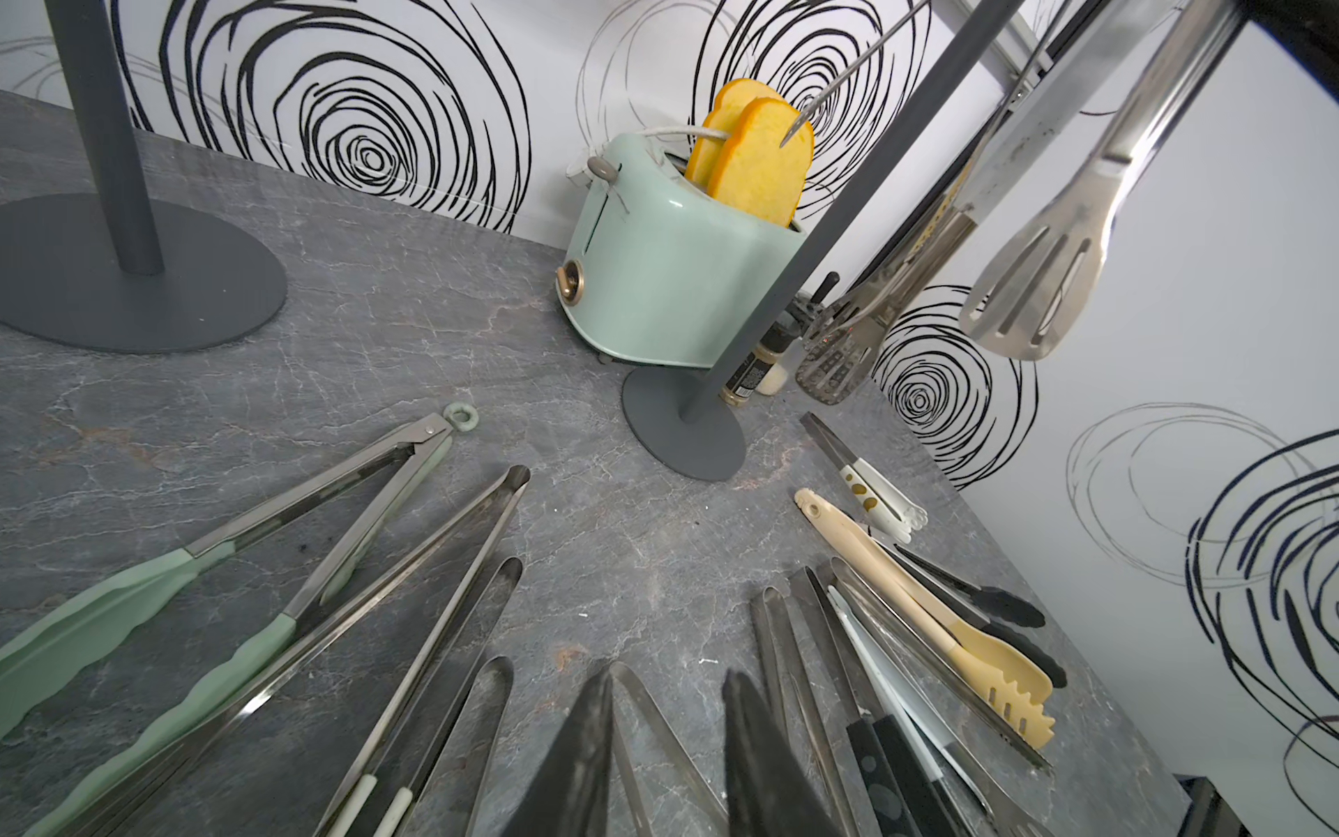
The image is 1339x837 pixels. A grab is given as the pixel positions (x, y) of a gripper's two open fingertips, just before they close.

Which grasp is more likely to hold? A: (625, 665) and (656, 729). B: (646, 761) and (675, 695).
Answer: B

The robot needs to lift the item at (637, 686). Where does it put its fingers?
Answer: [[623, 741], [673, 681]]

